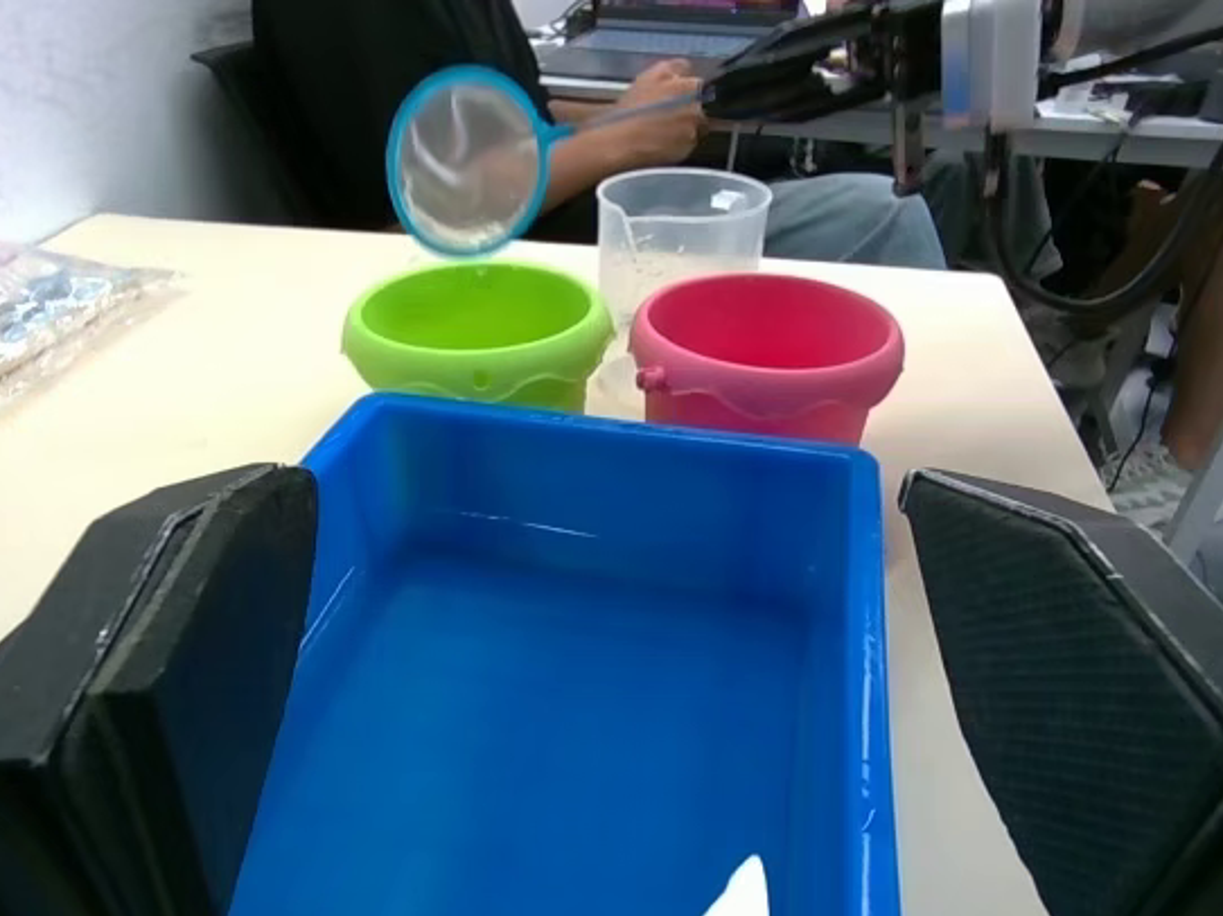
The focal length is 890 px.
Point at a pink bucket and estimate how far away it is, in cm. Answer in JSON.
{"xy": [727, 332], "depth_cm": 40.1}
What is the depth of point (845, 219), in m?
1.000
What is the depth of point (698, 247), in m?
0.461
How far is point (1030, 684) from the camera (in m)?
0.075
